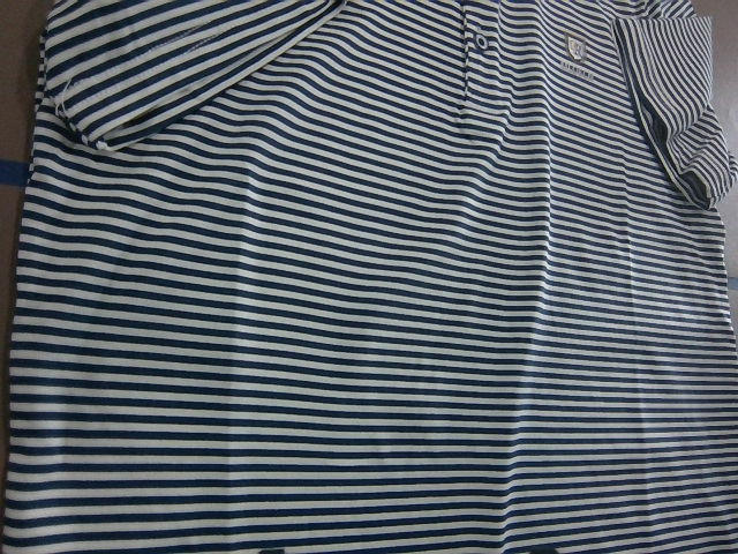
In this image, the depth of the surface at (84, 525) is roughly 20.0 cm.
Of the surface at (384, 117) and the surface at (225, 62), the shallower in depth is the surface at (225, 62).
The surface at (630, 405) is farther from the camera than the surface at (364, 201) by 6.5 cm.
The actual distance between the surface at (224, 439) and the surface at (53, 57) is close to 17.1 cm.
